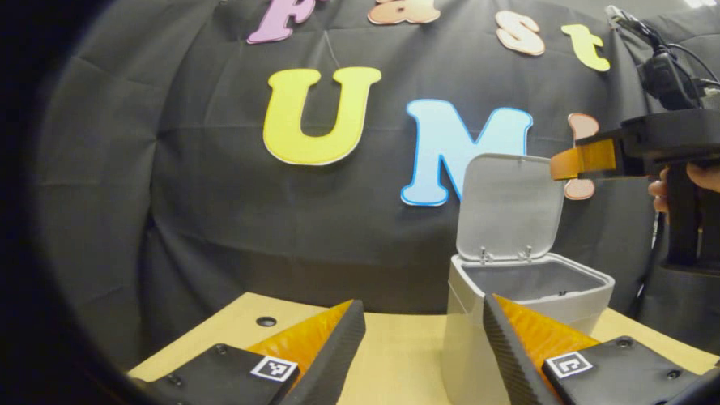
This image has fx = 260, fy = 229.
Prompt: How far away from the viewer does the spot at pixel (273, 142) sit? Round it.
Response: Approximately 70 cm.

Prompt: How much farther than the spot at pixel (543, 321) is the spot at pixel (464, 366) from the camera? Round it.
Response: Approximately 18 cm.

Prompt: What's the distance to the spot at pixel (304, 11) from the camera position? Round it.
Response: Approximately 68 cm.

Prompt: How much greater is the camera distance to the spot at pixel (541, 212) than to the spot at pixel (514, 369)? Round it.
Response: Approximately 33 cm.

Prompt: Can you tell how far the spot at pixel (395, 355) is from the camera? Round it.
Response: Approximately 49 cm.

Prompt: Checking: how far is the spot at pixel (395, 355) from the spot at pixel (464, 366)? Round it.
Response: Approximately 27 cm.

